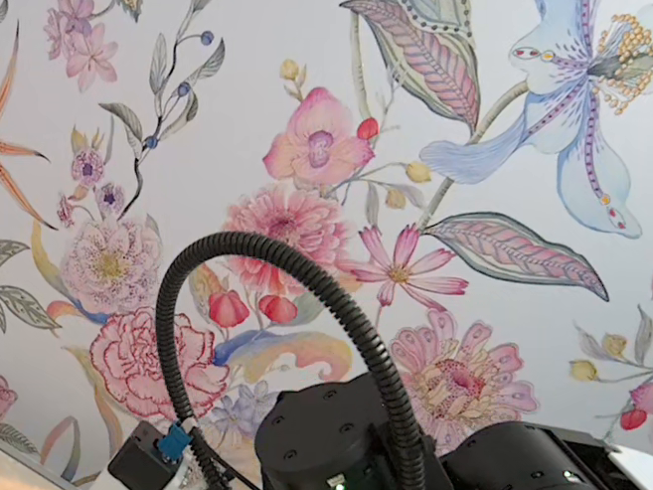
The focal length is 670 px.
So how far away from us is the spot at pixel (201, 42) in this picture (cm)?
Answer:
68.8
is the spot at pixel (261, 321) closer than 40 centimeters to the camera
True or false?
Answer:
false
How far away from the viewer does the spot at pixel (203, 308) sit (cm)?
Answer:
73.1
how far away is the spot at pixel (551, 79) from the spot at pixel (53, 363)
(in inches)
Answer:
21.9
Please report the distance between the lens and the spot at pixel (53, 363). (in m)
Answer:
0.747
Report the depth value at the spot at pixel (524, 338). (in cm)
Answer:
73.1
